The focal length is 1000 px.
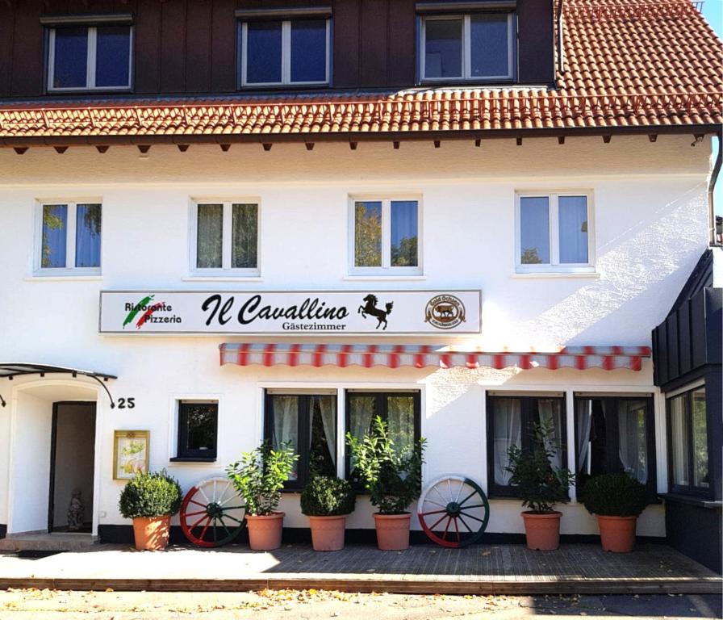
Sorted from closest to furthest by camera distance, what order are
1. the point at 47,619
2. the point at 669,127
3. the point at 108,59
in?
the point at 47,619 < the point at 669,127 < the point at 108,59

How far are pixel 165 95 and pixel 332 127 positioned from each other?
3.68 meters

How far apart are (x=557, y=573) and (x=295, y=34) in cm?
1024

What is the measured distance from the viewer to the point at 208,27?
1769cm

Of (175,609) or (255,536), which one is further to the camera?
(255,536)

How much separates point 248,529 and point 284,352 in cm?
287

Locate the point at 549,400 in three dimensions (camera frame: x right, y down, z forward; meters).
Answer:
(2.99, 1.45, 15.96)

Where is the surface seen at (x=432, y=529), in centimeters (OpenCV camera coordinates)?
(111, 342, 1556)

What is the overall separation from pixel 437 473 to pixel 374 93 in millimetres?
6486

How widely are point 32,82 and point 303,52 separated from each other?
16.0 feet

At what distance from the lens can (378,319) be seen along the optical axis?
52.4ft

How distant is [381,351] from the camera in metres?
15.5

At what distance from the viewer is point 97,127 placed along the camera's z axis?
53.0 ft

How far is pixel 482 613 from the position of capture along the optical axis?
450 inches

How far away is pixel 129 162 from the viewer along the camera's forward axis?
1675 centimetres

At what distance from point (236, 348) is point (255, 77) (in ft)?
16.5

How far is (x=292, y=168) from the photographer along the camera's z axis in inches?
650

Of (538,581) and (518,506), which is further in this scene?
(518,506)

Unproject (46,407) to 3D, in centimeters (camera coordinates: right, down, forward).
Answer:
(-547, 169, 1741)

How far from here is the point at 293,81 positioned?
57.6 feet

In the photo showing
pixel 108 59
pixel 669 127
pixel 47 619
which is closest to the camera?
pixel 47 619

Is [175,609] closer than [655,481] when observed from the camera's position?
Yes

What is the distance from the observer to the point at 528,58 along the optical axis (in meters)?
17.0
